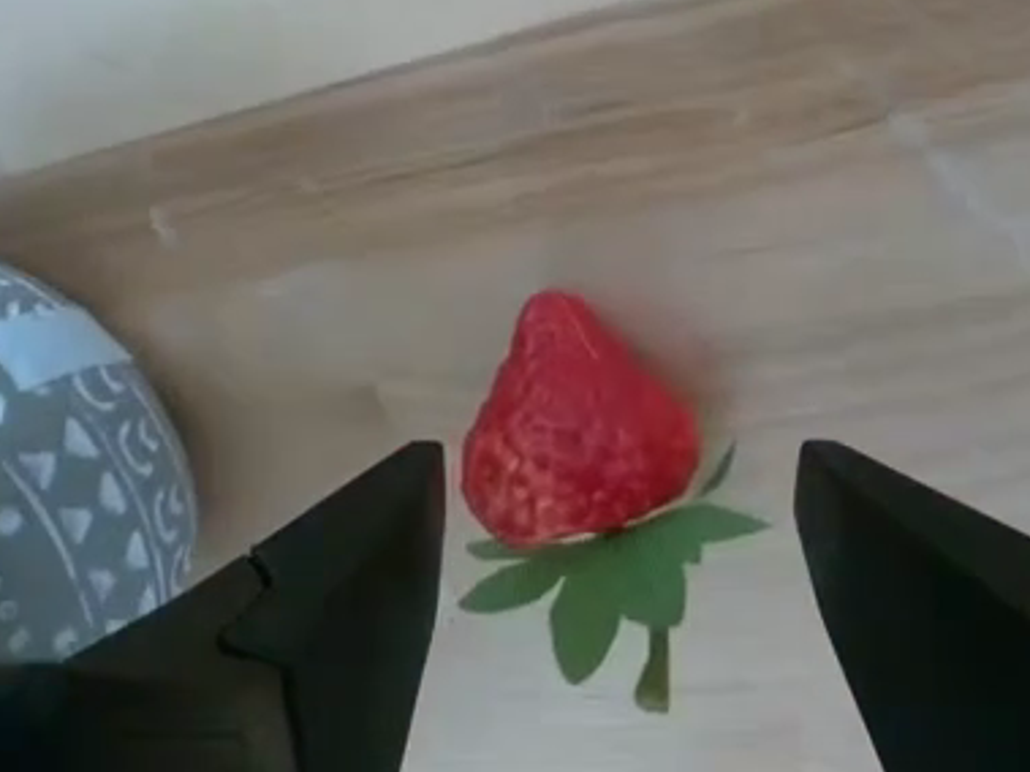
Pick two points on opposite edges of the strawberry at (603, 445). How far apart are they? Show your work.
Actual span ≈ 3.0 cm
Opposite edges: (487, 395), (694, 484)
Apparent span = √((694 − 487)² + (484 − 395)²) = 225 px
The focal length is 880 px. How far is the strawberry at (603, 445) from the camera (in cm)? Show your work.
Distance from the camera = focal length × actual span ÷ apparent span = 880 × 3.0 ÷ 225 = 11.7 cm
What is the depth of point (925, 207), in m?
0.110
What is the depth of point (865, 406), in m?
0.123
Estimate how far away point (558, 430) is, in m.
0.112
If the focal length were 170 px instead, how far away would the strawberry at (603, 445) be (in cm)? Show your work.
Distance from the camera = focal length × actual span ÷ apparent span = 170 × 3.0 ÷ 225 = 2.3 cm
